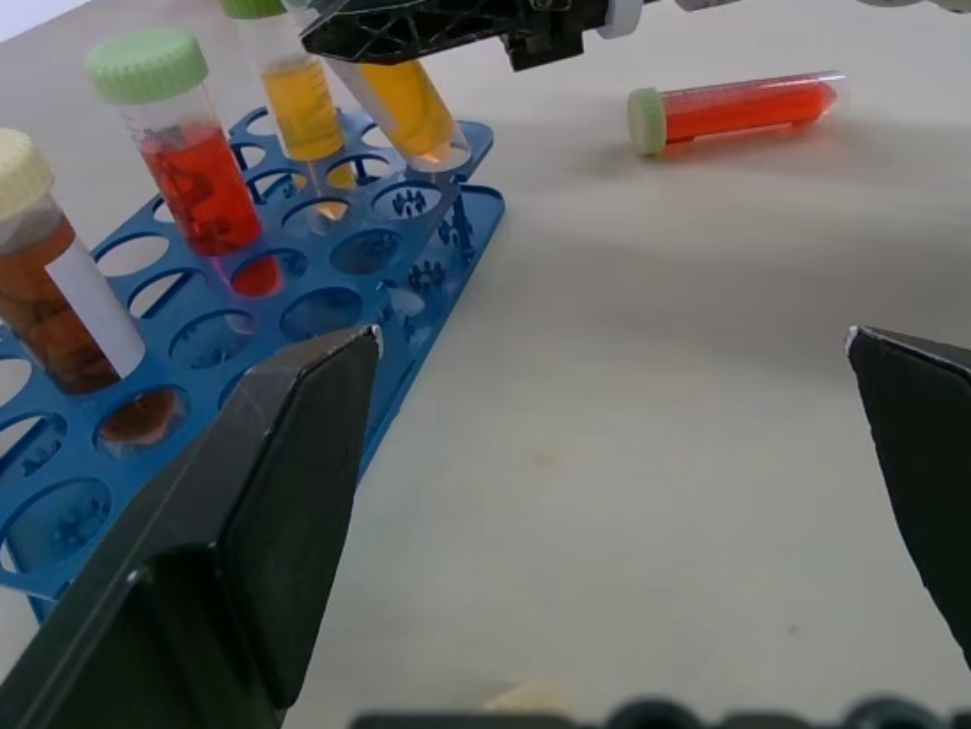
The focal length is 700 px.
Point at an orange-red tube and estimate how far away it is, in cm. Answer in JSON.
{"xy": [736, 110], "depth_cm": 36.0}
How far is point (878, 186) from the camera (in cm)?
33.4
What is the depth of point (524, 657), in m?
0.187
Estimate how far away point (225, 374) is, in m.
0.217
